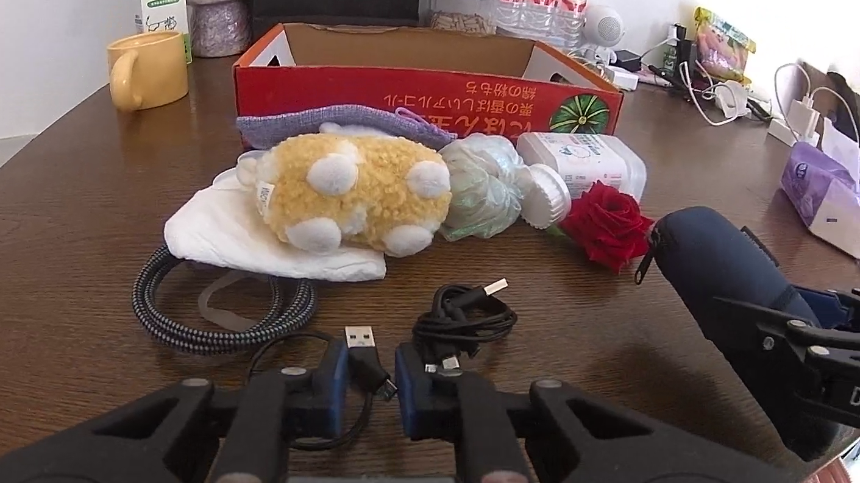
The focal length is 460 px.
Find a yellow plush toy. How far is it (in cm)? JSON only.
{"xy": [358, 196], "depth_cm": 21.0}
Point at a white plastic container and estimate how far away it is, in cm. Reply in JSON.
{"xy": [583, 165], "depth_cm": 27.5}
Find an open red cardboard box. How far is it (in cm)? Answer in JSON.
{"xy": [428, 98], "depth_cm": 33.6}
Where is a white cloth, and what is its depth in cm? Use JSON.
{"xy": [266, 245], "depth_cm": 21.2}
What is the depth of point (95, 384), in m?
0.169
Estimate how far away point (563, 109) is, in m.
0.341
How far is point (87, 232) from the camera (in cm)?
26.1
